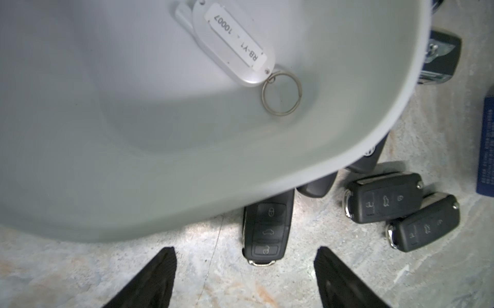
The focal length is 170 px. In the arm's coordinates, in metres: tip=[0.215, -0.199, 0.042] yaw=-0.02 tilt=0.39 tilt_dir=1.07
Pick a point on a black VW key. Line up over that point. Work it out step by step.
Black VW key: at (268, 215)
Going straight down, the gripper lands at: (234, 221)
Offset right in the image ≈ 0.022 m
Offset up in the image ≈ 0.008 m
Image right, in the arm's axes = (cos(yaw), sin(yaw)) = (cos(-0.02), sin(-0.02)) = (1.000, -0.020)
Image up, in the arm's axes = (-sin(yaw), cos(yaw)) = (0.020, 1.000)
Move = offset right × image right + offset up × image up = 0.022 × (1.000, -0.020) + 0.008 × (0.020, 1.000) = (0.022, 0.008) m
Target = tip + move = (0.215, -0.199) + (0.022, 0.008) = (0.237, -0.191) m
Distance to move = √(0.022² + 0.008²) = 0.023 m
Lined up to begin with (within 0.02 m)? 0.023 ≥ 0.02, so no
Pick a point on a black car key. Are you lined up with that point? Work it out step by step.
Black car key: at (385, 197)
Going straight down, the gripper lands at: (234, 221)
Offset right in the image ≈ 0.117 m
Offset up in the image ≈ 0.014 m
Image right, in the arm's axes = (cos(yaw), sin(yaw)) = (cos(-0.02), sin(-0.02)) = (1.000, -0.020)
Image up, in the arm's axes = (-sin(yaw), cos(yaw)) = (0.020, 1.000)
Move = offset right × image right + offset up × image up = 0.117 × (1.000, -0.020) + 0.014 × (0.020, 1.000) = (0.117, 0.012) m
Target = tip + move = (0.215, -0.199) + (0.117, 0.012) = (0.332, -0.187) m
Distance to move = √(0.117² + 0.012²) = 0.118 m
Lined up (within 0.02 m)? 0.118 ≥ 0.02, so no
